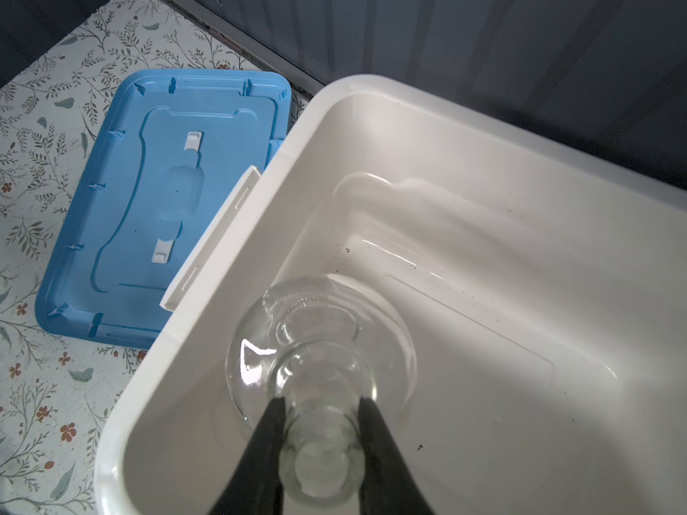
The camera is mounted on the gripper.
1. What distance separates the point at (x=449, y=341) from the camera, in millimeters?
about 288 millimeters
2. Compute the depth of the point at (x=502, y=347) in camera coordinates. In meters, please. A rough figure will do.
about 0.29 meters
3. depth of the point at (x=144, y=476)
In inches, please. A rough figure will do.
about 5 inches
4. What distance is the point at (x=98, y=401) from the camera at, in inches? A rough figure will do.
about 11 inches
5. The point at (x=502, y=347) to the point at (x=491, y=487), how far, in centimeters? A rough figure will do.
about 11 centimeters
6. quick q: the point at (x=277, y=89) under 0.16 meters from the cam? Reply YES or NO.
NO
